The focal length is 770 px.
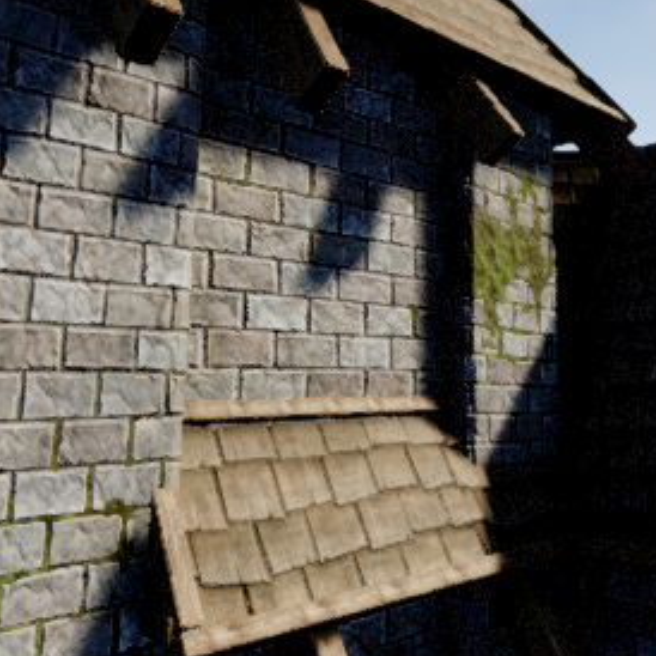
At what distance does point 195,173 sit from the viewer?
372cm

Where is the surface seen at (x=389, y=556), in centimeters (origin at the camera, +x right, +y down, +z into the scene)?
(35, 114, 405)

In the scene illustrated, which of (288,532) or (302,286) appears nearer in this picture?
(288,532)

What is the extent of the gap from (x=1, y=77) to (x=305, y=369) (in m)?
2.01

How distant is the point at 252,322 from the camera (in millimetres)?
4104

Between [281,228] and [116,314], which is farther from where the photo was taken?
[281,228]

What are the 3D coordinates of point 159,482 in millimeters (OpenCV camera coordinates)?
(-682, 633, 3555)

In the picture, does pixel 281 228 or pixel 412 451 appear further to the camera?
pixel 412 451

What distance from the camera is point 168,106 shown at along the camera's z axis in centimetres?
362

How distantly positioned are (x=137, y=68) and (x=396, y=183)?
1.80 m

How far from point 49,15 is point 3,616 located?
7.71 ft

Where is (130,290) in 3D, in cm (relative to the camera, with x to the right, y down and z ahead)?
(-81, -19, 350)

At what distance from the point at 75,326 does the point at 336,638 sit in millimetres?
1816

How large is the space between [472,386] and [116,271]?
7.69ft

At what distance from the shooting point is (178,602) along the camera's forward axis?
130 inches

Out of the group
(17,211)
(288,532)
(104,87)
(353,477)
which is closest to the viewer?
(17,211)

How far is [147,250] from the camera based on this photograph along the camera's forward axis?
354 centimetres

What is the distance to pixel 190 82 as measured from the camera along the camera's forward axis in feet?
12.1

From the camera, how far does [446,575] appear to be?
161 inches

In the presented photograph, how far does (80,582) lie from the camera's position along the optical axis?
3351mm

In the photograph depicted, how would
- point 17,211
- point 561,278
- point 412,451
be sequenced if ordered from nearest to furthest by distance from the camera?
1. point 17,211
2. point 412,451
3. point 561,278

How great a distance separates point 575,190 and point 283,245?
11.8 ft

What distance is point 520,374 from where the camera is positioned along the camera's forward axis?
5105 millimetres
